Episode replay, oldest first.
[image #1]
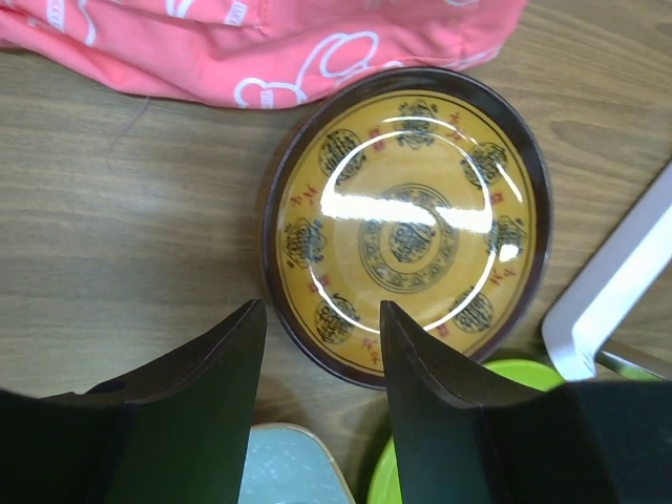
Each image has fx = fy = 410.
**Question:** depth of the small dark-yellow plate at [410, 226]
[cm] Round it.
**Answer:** Roughly 20 centimetres

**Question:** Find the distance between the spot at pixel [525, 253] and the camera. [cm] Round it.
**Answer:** Roughly 22 centimetres

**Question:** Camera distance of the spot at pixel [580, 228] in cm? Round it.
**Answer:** Roughly 24 centimetres

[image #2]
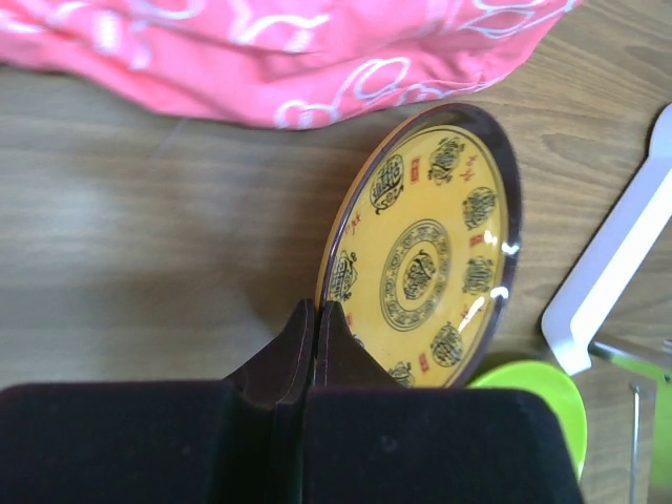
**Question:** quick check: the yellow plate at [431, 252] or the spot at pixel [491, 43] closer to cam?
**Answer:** The spot at pixel [491, 43]

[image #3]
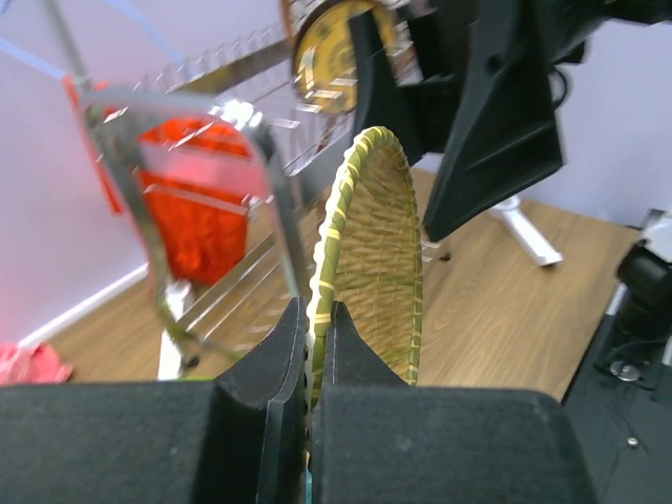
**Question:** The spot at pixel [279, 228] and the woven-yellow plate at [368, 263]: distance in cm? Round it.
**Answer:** Roughly 13 centimetres

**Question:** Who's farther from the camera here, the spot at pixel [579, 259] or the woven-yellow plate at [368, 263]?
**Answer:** The spot at pixel [579, 259]

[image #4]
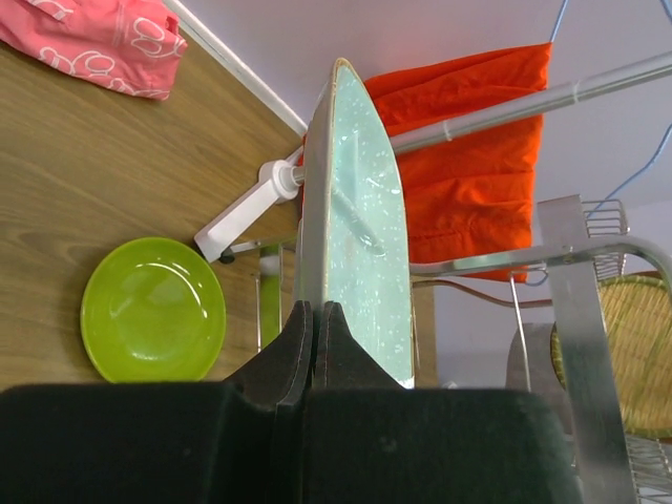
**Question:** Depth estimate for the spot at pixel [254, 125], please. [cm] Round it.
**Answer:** Roughly 58 centimetres

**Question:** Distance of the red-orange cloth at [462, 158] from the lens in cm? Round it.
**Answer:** Roughly 48 centimetres

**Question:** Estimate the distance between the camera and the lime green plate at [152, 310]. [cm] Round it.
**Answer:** Roughly 40 centimetres

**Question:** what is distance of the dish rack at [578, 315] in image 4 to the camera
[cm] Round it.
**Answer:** Roughly 29 centimetres

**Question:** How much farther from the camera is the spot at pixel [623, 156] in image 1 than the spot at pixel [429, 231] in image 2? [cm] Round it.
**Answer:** 5 centimetres

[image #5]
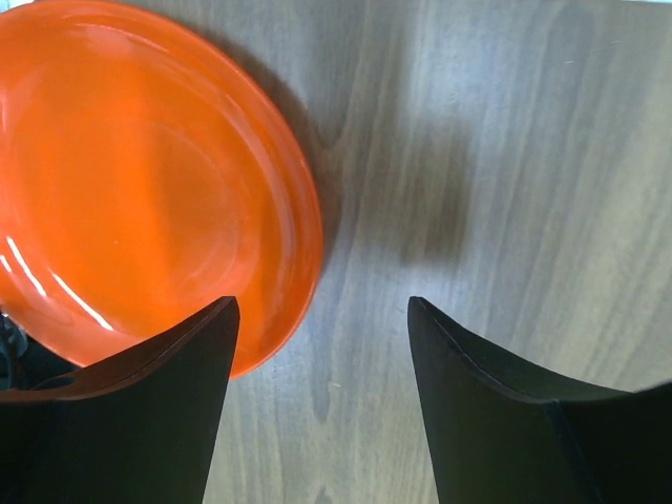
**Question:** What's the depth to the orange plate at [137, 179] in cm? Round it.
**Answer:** Roughly 16 centimetres

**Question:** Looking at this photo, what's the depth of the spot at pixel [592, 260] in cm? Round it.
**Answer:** Roughly 16 centimetres

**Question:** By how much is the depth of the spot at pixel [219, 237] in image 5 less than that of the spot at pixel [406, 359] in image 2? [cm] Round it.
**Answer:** 3 centimetres

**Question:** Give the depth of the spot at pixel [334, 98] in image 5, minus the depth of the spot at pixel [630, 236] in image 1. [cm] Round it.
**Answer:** -10 centimetres

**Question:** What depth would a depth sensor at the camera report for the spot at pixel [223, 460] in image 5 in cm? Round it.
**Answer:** Roughly 23 centimetres

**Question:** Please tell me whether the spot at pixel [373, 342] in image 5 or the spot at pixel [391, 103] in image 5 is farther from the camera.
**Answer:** The spot at pixel [373, 342] in image 5

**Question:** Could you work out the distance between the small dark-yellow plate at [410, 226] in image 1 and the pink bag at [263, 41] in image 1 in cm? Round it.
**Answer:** Roughly 11 centimetres

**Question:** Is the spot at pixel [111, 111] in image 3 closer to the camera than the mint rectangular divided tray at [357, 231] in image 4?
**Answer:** No

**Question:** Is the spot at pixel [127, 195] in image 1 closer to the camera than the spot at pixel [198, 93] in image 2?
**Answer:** No

